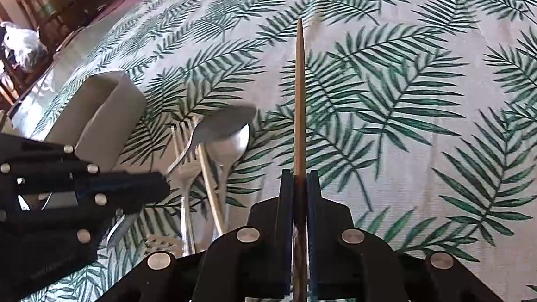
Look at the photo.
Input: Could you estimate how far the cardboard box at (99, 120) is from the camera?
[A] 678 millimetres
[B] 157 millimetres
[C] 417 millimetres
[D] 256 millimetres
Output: D
